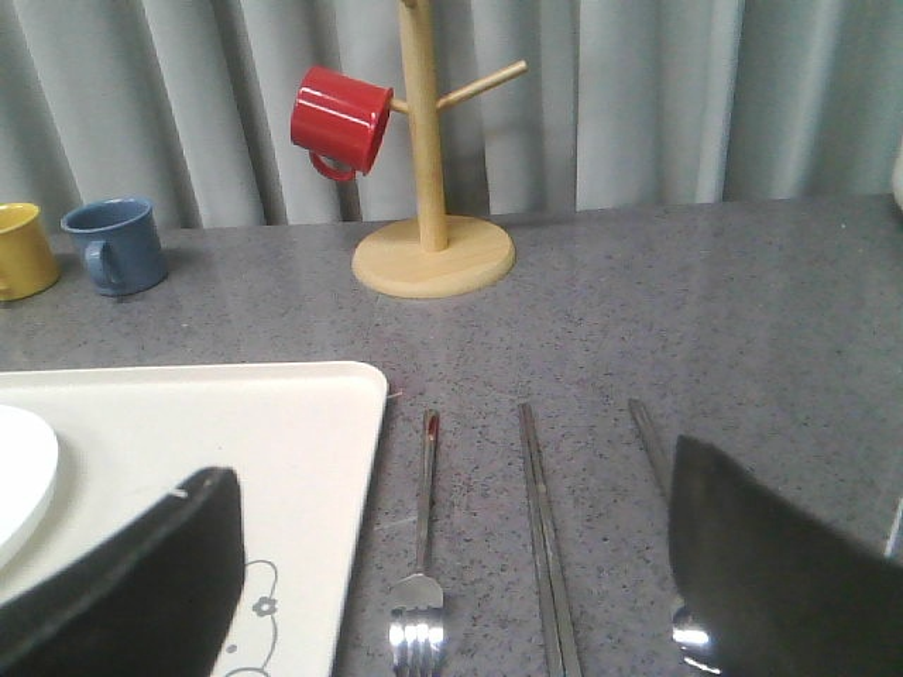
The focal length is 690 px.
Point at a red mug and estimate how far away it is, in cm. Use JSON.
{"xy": [340, 116], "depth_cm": 55.1}
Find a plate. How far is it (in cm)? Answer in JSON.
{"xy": [30, 450], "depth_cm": 42.9}
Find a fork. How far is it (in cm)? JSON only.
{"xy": [415, 626], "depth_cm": 32.1}
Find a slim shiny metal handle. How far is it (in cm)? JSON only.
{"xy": [431, 416], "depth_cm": 44.8}
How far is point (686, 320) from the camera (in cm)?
52.3
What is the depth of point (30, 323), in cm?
59.6
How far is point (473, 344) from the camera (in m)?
0.517
